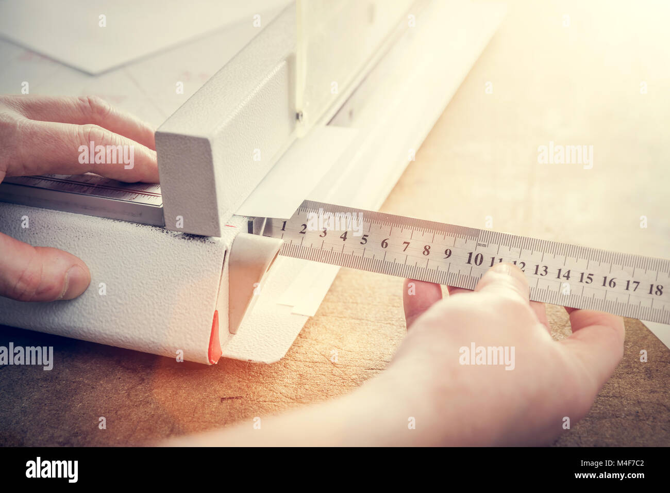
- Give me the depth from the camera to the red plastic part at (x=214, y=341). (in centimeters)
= 35
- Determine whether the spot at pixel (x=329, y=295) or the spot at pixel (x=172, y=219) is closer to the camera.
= spot at pixel (x=172, y=219)
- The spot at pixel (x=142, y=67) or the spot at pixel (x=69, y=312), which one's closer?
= spot at pixel (x=69, y=312)
